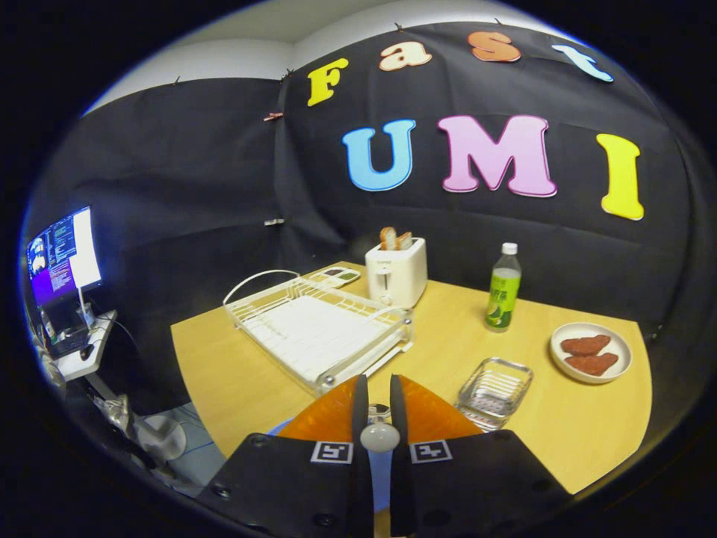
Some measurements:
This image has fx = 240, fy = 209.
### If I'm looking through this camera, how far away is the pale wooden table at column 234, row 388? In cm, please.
Approx. 37.1 centimeters

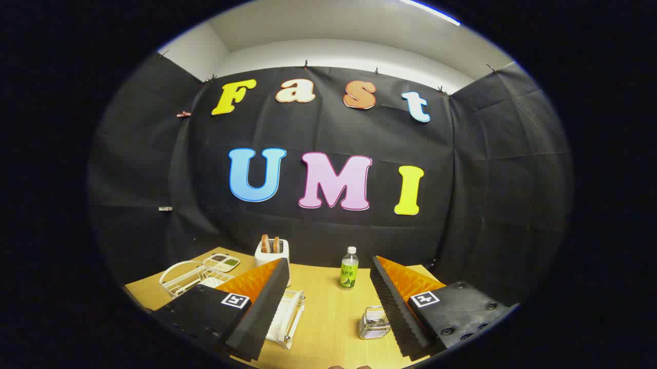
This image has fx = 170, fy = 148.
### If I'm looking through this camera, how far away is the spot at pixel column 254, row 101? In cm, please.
Approx. 77.5 centimeters

